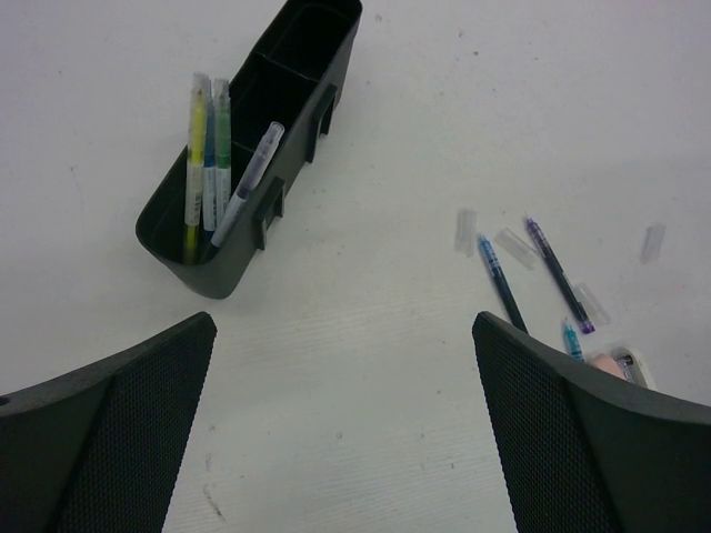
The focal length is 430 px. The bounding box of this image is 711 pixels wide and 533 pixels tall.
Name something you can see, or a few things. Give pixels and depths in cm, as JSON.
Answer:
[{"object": "teal pen", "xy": [572, 337], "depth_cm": 37.9}, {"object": "grey pen", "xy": [248, 183], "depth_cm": 25.7}, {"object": "purple pen", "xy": [556, 272], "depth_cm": 39.4}, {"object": "blue pen", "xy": [500, 283], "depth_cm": 38.0}, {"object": "green marker", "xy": [222, 139], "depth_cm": 26.1}, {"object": "yellow highlighter", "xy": [197, 156], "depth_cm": 26.2}]

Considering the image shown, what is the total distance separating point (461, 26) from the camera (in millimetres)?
462

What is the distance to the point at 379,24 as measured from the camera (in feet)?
1.451

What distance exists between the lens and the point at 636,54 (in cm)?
50.0

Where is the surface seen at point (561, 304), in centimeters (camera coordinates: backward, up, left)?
(-39.0, -3.2, -18.0)

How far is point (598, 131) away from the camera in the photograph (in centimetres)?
45.6

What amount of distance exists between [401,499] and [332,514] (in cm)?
5.2

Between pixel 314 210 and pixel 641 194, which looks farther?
pixel 641 194

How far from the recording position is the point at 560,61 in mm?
475

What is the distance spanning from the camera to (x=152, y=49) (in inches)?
15.25

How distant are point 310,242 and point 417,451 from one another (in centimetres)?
18.7

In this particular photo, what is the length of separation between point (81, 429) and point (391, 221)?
32.1 centimetres

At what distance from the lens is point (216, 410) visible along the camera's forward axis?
12.41 inches

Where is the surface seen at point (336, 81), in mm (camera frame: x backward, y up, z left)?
(-343, 150, 21)

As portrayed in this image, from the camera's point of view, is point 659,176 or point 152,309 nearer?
point 152,309

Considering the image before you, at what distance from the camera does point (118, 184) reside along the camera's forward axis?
13.69 inches

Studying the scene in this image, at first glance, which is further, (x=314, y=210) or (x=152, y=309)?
(x=314, y=210)

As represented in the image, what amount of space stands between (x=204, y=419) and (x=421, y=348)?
0.174m
